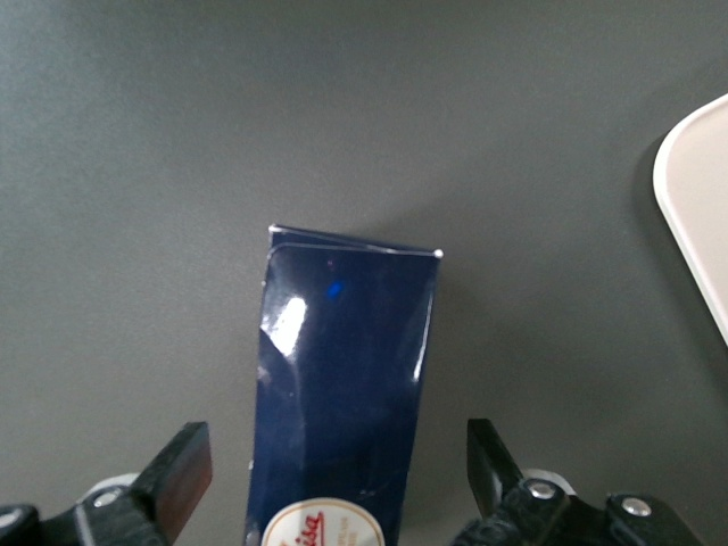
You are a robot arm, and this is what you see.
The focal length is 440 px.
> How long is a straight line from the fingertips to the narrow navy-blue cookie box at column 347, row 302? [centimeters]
7.3 centimeters.
